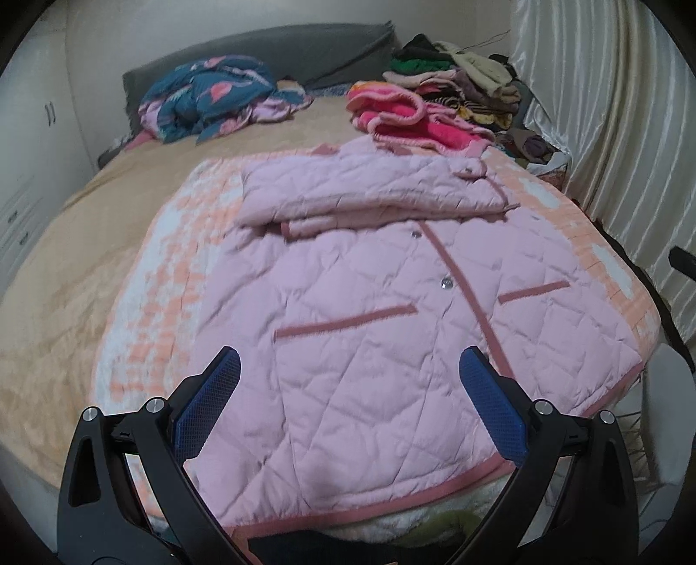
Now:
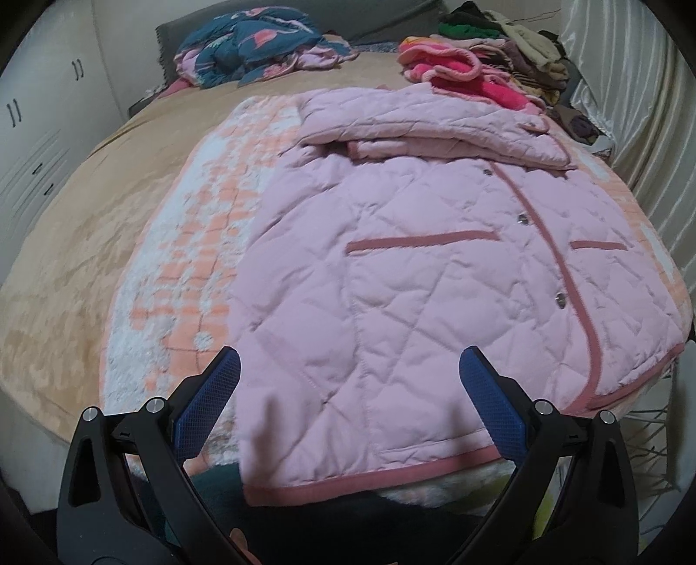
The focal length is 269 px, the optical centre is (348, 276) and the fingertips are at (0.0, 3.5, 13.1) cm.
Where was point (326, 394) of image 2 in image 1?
[262, 457]
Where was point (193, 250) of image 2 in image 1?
[155, 332]
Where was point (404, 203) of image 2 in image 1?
[326, 285]
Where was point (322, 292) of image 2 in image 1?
[254, 375]
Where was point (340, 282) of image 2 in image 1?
[269, 366]
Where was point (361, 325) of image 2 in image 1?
[287, 402]
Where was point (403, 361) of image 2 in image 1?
[320, 432]
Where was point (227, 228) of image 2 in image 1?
[181, 312]
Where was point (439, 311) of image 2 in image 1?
[350, 389]
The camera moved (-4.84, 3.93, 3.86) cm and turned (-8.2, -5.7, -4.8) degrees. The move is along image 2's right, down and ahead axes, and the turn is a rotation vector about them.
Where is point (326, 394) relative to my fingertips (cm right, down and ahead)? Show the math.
Match in image 1: (262, 457)
Lens distortion: too large to triangulate
Depth by eye ≈ 16.1 cm
Right of the camera ≈ -1.4 cm
Down from the camera ≈ 7.6 cm
From the fingertips = (right, down, depth) − fingertips = (-1.4, 7.6, 16.1) − (0.0, 3.5, 13.1) = (-1.4, 4.1, 3.0) cm
Would the fingertips close on that exact spot? no
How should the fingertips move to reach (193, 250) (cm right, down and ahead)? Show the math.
Match in image 1: (155, 332)
Lens distortion: too large to triangulate
Depth by eye ≈ 26.2 cm
Right of the camera ≈ -17.1 cm
Down from the camera ≈ -2.9 cm
From the fingertips = (right, down, depth) − fingertips = (-17.1, -2.9, 26.2) − (0.0, 3.5, 13.1) = (-17.1, -6.4, 13.1) cm
Would the fingertips close on that exact spot? no
